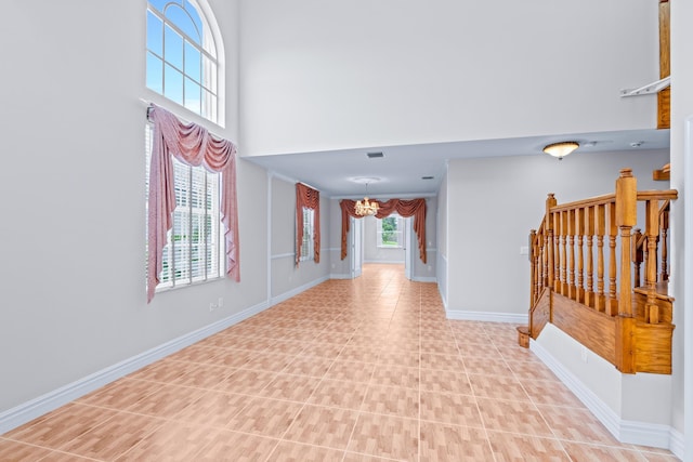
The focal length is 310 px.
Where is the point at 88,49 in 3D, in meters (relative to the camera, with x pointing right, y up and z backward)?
(-2.21, 1.56, -2.62)

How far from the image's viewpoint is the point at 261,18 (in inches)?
184

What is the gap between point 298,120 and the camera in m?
4.45

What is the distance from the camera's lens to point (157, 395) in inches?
102

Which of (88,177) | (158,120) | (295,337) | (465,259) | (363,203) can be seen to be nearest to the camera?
(88,177)

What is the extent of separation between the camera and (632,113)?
3.48 metres

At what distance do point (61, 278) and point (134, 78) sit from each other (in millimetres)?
1980

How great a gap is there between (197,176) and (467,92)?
11.9 ft

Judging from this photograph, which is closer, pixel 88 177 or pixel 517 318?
pixel 88 177

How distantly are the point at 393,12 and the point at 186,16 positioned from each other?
2696 mm

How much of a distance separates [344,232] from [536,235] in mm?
6125

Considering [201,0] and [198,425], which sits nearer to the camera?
[198,425]

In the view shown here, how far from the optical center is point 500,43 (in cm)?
380

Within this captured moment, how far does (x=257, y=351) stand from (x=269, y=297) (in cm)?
211

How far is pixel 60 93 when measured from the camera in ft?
7.95

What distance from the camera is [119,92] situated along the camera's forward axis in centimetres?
287

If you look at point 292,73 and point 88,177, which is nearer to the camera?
point 88,177

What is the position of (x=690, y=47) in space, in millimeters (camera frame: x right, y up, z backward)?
(2081, 1114, -1854)

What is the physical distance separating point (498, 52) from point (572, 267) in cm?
277

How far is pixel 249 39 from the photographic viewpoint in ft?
15.5

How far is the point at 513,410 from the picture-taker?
2.36 meters

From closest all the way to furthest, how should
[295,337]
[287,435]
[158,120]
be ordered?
[287,435] → [158,120] → [295,337]

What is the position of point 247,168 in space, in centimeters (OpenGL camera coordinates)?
(-160, 102, -495)
